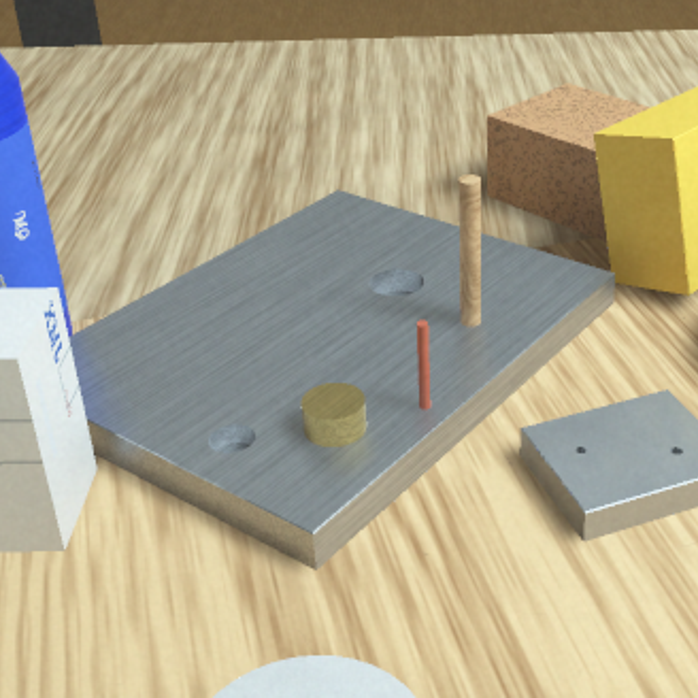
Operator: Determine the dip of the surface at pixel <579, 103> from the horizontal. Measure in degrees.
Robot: About 0°
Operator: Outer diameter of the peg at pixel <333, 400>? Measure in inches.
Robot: About 1 inch
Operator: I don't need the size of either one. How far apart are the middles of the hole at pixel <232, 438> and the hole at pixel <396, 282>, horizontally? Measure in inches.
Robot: About 5 inches
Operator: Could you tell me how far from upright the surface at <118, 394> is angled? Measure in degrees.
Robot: About 90°
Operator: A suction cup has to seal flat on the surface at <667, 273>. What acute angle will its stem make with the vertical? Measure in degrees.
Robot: About 90°
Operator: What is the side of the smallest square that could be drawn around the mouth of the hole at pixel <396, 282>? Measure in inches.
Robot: About 1 inch
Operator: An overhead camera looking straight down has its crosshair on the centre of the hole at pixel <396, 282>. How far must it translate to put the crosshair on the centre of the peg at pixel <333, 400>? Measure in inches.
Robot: About 5 inches
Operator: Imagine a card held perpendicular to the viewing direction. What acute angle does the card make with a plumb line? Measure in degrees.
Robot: About 33°
